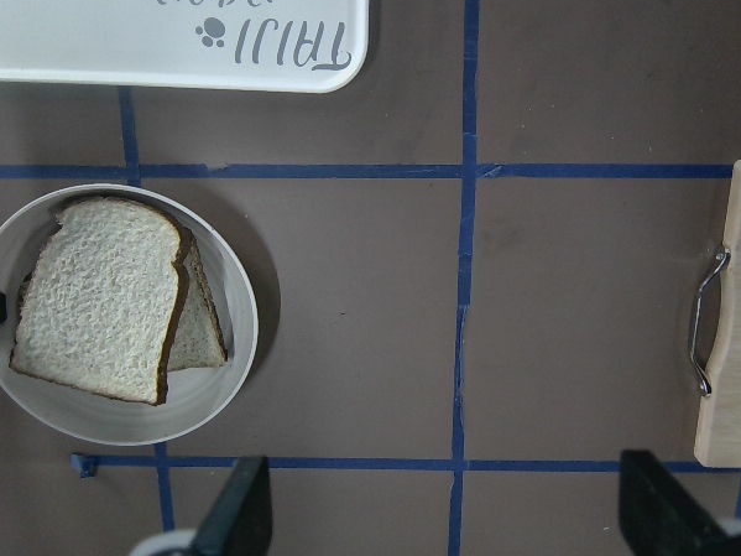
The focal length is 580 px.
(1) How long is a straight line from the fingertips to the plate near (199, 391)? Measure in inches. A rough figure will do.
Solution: 13 inches
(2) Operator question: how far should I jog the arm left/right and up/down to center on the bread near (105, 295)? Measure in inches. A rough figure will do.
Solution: left by 9 inches, up by 0 inches
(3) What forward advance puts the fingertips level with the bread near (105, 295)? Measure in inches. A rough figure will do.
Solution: 10 inches
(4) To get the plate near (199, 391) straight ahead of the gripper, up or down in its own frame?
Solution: down
